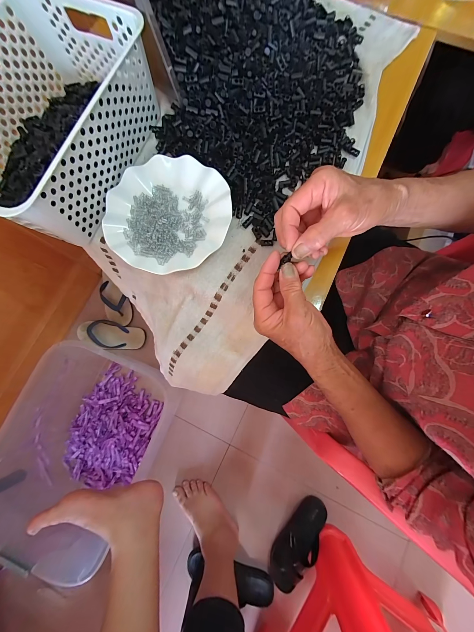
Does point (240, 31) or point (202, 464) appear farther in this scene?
point (202, 464)

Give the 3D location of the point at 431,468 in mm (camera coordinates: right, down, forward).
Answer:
(214, 167, 259)

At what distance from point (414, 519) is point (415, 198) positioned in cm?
35.1

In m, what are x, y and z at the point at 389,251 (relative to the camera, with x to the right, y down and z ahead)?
(0.264, -0.111, 0.407)

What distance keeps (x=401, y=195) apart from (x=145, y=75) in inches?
14.57

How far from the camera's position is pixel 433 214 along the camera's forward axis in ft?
0.912

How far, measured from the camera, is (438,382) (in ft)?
0.799

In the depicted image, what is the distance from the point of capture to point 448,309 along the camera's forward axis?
270mm

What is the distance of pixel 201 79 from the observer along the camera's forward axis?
33.8cm

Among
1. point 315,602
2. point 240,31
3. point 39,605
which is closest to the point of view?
point 240,31

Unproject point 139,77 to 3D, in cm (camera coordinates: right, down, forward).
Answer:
(-13.2, -32.5, 32.2)

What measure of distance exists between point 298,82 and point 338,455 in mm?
564

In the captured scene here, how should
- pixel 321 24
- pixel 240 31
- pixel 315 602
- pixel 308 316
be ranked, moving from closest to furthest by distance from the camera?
pixel 308 316
pixel 240 31
pixel 321 24
pixel 315 602

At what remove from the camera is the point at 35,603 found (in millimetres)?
713

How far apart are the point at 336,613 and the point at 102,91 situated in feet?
3.488

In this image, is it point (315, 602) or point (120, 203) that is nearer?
point (120, 203)

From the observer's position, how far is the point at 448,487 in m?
0.234

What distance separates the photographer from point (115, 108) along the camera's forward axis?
1.012ft

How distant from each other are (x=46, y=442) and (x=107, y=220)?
833 millimetres

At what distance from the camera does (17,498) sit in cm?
67.2

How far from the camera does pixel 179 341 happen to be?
0.383 meters

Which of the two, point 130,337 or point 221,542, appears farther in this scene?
point 130,337

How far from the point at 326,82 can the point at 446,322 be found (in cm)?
41.2
